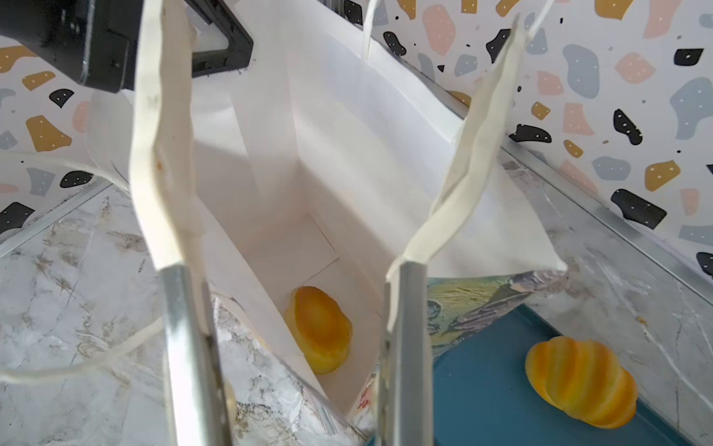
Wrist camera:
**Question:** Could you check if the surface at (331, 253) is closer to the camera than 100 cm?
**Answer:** yes

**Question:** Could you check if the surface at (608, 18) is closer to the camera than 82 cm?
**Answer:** yes

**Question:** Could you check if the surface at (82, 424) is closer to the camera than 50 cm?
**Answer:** yes

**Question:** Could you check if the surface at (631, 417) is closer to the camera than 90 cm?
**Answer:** yes

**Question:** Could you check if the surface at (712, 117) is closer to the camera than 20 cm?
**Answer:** no

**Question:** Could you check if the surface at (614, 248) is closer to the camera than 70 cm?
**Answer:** yes

